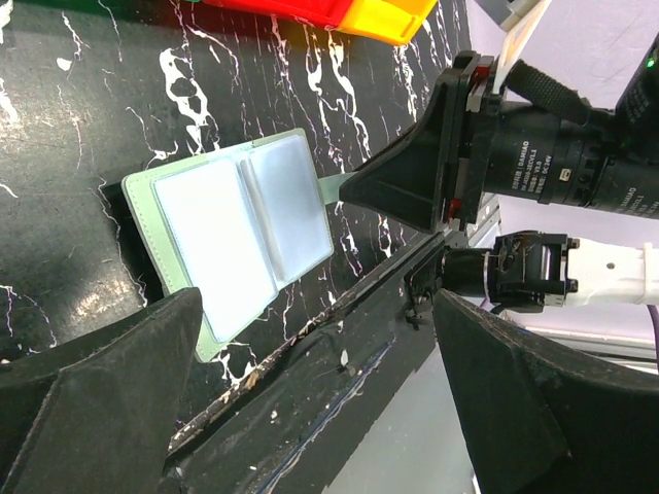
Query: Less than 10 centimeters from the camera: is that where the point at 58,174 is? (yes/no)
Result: No
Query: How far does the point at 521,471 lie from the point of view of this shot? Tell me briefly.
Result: Looks like 8.5 centimeters.
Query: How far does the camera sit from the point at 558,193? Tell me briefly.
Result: The point at 558,193 sits about 23.0 centimeters away.
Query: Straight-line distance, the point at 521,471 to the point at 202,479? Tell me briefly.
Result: Best guess: 21.5 centimeters.
